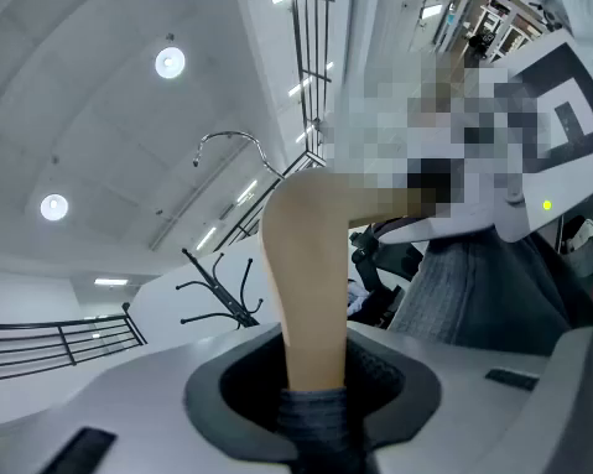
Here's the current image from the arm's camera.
Q1. Estimate how far from the lens the black coat rack seen at (219,288) is. Report lengths in cm.
A1. 84.0 cm

Q2. what is distance of the surface at (276,285) to the camera
Report lengths in cm.
A2. 9.3 cm

Q3. Tell me the distance from the camera to the surface at (292,305). Report lengths in cm.
A3. 9.1 cm

Q4. Tell me the distance from the viewpoint to the surface at (289,248). Report lengths in cm.
A4. 9.7 cm

